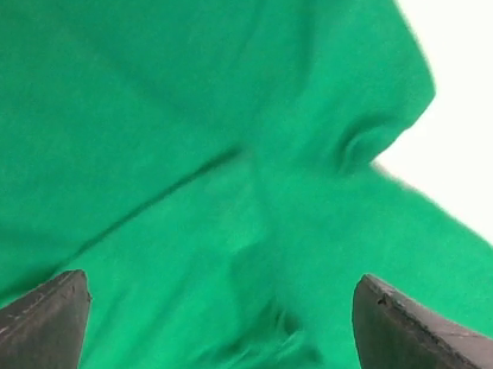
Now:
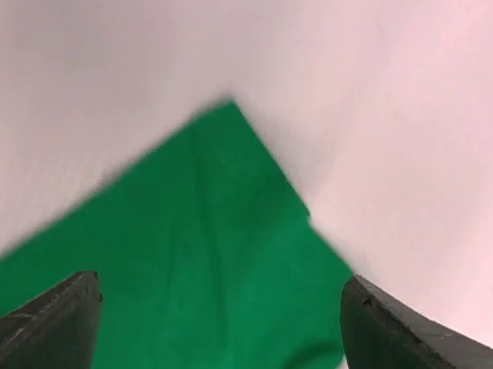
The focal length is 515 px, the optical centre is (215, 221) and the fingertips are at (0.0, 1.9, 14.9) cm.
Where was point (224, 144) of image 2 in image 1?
out of view
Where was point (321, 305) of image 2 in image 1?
[385, 72]
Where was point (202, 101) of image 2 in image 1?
out of view
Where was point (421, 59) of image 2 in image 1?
out of view
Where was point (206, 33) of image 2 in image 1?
out of view
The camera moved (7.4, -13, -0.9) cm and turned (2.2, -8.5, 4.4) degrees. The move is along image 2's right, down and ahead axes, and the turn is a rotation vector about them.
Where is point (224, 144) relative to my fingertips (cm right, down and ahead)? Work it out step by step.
Same point in image 1: out of view, so can't triangulate
Depth ≈ 24.6 cm
Right of the camera = (x - centre x) × depth / focal length = (224 - 215) × 24.6 / 515 = 0.4 cm
Down from the camera = (y - centre y) × depth / focal length = (144 - 221) × 24.6 / 515 = -3.7 cm
Offset = (right, down, depth) - fingertips = (0.4, -3.7, 24.6) - (0.0, 1.9, 14.9) = (0.4, -5.6, 9.7) cm
If I closed now, would that point be between the fingertips? no
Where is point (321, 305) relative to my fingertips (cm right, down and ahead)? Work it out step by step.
Same point in image 1: (385, 72)
Lens distortion: small
With the camera's turn undone = (385, 72) rotated by (-2.2, 8.5, -4.4) degrees = (460, 69)
Shift in y = 69 - 305 = -236 px
Pixels from centre = 69 - 221 = -152 px
Depth = (focal length × move down - pixels from centre × move ahead) / shift = (515 × (-13) - (-152) × (-0.9)) / (-236) = (-6695 - 136.8) / (-236) = -6831.8 / (-236) = 28.9 cm
Right of the camera = (x - centre x) × depth / focal length = (321 - 215) × 28.9 / 515 = 5.9 cm
Down from the camera = (y - centre y) × depth / focal length = (305 - 221) × 28.9 / 515 = 4.7 cm
Offset = (right, down, depth) - fingertips = (5.9, 4.7, 28.9) - (0.0, 1.9, 14.9) = (5.9, 2.8, 14.0) cm
If I closed now, would that point be between the fingertips? no
